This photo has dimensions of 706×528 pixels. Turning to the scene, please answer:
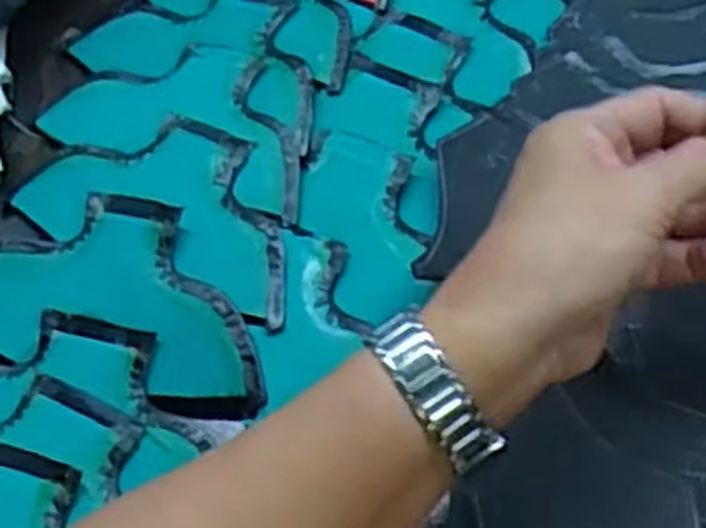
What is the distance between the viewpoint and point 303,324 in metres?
0.45

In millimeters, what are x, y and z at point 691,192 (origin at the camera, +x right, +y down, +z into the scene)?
(110, -23, 328)

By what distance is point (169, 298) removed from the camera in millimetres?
453

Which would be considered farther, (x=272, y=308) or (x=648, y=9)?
(x=648, y=9)

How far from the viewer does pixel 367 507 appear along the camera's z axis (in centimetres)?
30.6

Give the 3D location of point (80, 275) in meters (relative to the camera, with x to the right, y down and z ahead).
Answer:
(-0.124, 0.006, 0.473)

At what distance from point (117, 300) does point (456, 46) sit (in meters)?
0.22

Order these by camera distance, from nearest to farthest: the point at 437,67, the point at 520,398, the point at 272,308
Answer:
1. the point at 520,398
2. the point at 272,308
3. the point at 437,67

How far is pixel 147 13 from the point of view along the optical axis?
0.58 metres

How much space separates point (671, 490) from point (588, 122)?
0.14 m

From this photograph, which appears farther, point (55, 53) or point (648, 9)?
point (55, 53)

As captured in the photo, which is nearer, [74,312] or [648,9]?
[74,312]

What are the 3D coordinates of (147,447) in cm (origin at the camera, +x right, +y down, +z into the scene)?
(-8.6, 7.7, 42.5)

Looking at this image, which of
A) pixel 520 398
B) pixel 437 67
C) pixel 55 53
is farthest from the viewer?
pixel 55 53

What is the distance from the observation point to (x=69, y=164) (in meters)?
0.51

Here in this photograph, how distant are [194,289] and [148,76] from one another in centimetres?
14.8

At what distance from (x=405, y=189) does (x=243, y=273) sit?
3.47 inches

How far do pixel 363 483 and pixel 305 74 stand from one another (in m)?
0.27

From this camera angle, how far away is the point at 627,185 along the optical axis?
0.32m

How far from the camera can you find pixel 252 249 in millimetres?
462

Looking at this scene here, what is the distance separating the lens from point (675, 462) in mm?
372

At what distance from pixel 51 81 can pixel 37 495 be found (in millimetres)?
257

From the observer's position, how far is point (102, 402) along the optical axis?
0.44 meters
